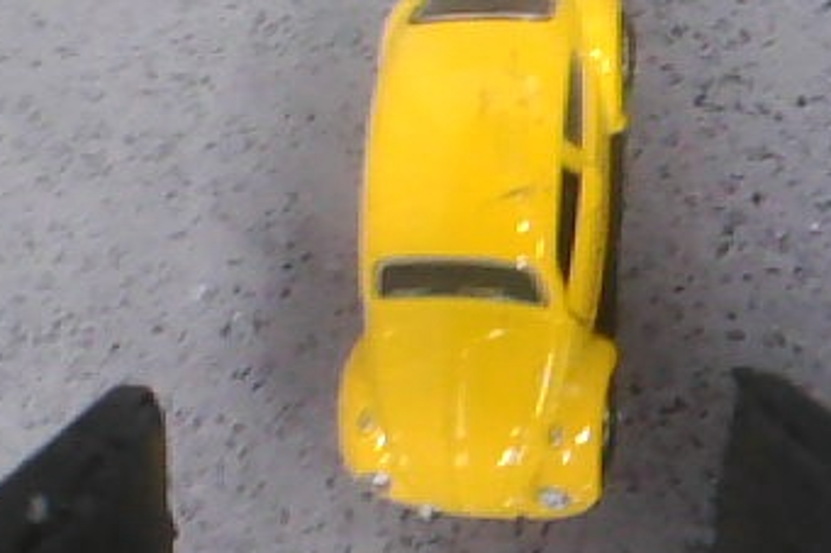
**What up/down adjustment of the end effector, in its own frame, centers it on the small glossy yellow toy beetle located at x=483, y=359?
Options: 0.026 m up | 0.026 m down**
0.026 m down

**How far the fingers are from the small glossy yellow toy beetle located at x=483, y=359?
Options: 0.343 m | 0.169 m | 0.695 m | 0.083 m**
0.083 m

